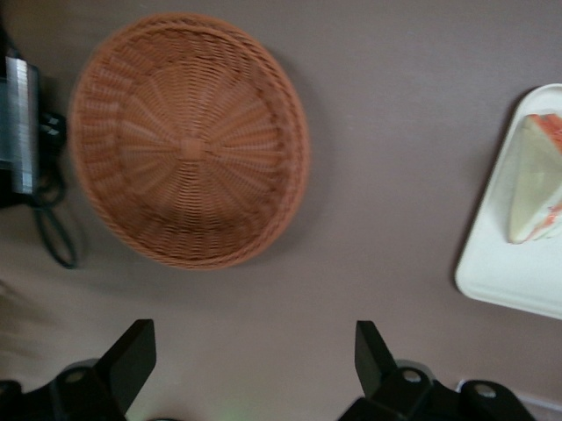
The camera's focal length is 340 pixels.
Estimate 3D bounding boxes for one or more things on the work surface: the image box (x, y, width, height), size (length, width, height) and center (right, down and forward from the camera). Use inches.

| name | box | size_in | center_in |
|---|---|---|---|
| brown wicker basket | [69, 13, 240, 256] | [11.2, 11.0, 2.3] | [-4.3, -2.9, 16.7] |

